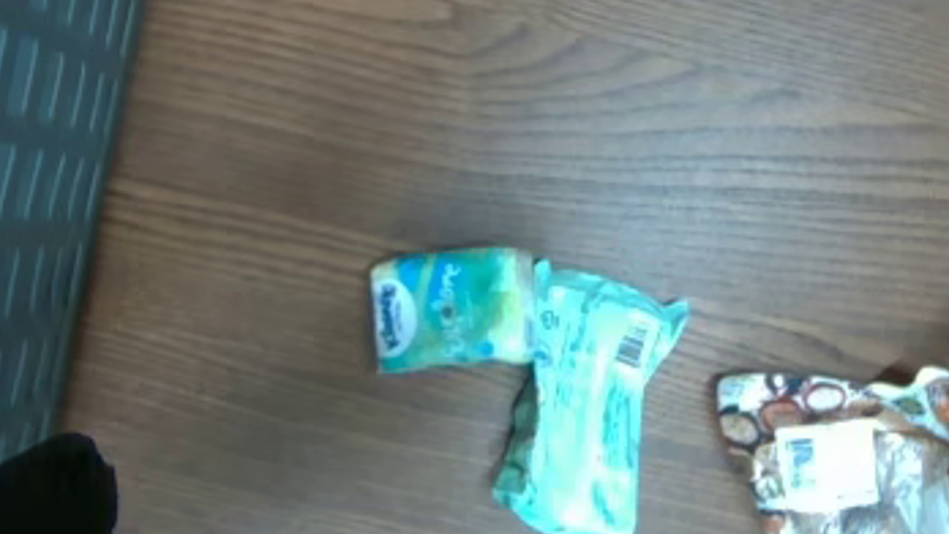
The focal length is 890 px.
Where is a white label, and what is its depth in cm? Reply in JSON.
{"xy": [827, 459], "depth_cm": 42.5}
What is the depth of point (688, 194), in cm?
45.9
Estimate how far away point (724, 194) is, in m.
0.461
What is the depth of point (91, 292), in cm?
42.7
